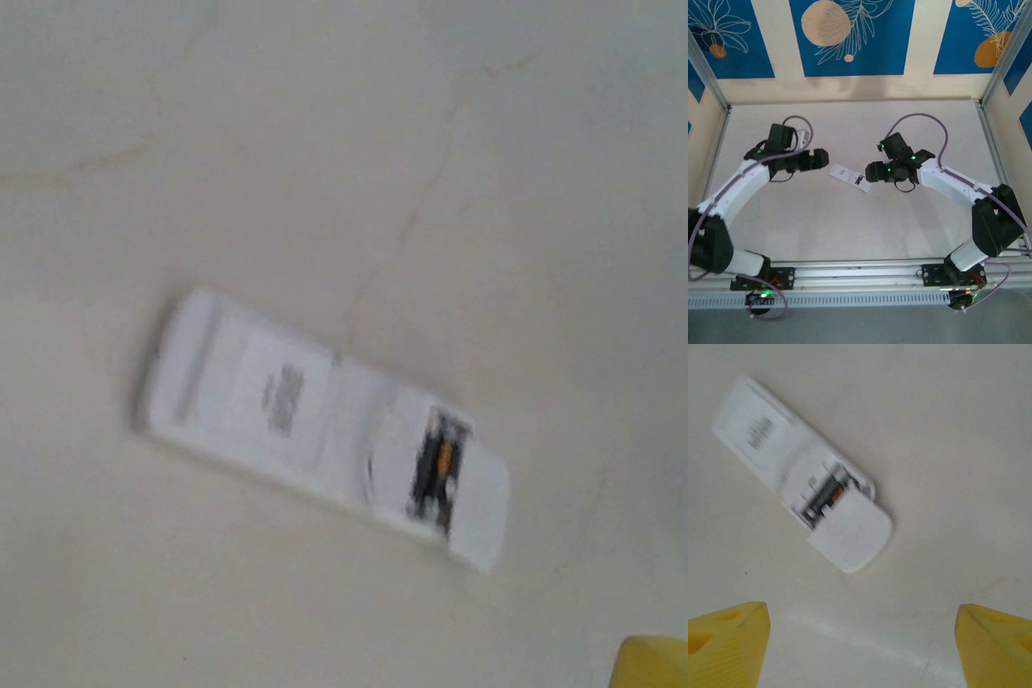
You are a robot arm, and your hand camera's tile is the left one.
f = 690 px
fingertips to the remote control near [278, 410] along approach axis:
152 millimeters
